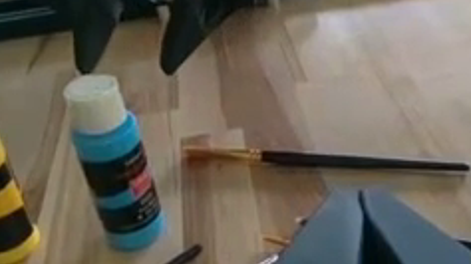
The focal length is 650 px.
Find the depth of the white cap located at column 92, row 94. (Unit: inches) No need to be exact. Roughly 12 in
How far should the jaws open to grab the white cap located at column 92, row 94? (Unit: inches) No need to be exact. Roughly 1 in
